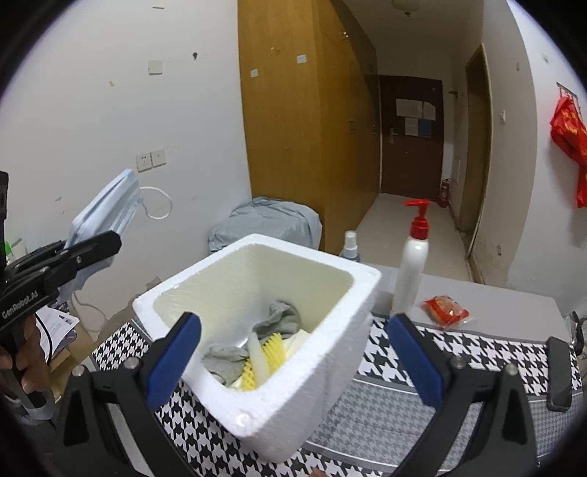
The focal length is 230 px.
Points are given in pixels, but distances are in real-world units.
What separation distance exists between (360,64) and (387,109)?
1.371 metres

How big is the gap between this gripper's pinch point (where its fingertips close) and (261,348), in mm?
143

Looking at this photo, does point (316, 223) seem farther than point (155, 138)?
Yes

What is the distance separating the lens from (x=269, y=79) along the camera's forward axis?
1161 mm

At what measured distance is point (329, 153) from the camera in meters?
1.380

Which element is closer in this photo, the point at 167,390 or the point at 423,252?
the point at 167,390

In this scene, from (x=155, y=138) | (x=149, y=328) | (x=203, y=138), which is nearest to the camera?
(x=149, y=328)

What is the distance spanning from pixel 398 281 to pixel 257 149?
1.455m

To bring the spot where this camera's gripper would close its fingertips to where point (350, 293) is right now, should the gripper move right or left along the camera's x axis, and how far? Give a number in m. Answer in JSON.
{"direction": "right", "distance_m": 0.044}

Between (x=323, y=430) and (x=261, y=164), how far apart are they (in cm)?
158.3

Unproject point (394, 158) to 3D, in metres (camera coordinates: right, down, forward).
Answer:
(1.651, -1.499, 3.203)

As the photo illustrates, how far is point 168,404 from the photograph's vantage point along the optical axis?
0.220 meters

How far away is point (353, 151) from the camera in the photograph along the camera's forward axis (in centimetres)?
188.2

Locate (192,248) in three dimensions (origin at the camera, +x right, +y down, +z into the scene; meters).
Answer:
(-0.628, -0.010, 1.285)

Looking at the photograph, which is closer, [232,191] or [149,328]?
[149,328]

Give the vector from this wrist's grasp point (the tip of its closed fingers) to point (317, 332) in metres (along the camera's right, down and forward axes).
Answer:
(0.015, 0.019, 0.014)

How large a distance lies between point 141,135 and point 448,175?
12.711 feet

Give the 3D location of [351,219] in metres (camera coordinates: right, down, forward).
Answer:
(0.563, -0.298, 2.155)

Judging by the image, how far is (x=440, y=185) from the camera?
9.786ft

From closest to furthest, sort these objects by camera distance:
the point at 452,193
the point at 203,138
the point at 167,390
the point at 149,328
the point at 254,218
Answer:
the point at 167,390, the point at 149,328, the point at 203,138, the point at 254,218, the point at 452,193

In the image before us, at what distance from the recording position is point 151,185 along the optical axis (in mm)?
949

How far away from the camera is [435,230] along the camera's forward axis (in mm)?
2286

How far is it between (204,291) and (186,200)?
112.7 centimetres

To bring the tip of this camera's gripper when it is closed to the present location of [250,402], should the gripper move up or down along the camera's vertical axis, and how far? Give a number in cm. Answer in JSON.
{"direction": "down", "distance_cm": 4.6}

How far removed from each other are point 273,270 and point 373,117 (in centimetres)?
307.9

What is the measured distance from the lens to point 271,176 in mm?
1534

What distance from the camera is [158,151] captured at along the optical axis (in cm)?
92.8
